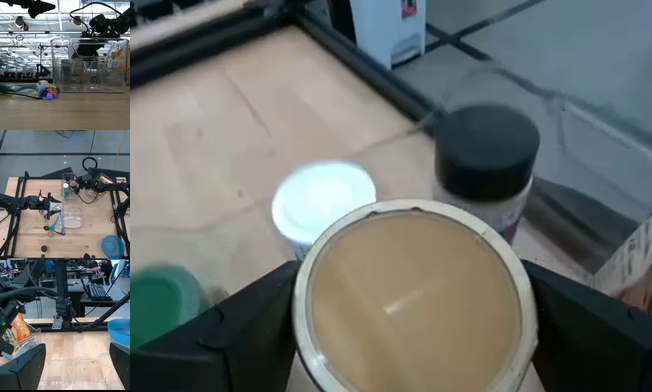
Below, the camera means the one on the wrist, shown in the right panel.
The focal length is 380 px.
pre-approach end effector alignment for the white-lidded jar at pixel (324, 193) (millimeters) = left: 30, up: 7
required lateral move for the black-lidded jar at pixel (487, 147) = right
tool tip to the green-lidded jar at pixel (143, 308) (millimeters) = 100
TCP advance needed to reach the white-lidded jar at pixel (324, 193) (millimeters) = 55
the black-lidded jar at pixel (487, 147) forward separation from fingertips along the tool axis (millimeters) = 60
the tan lid at pixel (410, 298) distance from viewpoint (millimeters) = 92
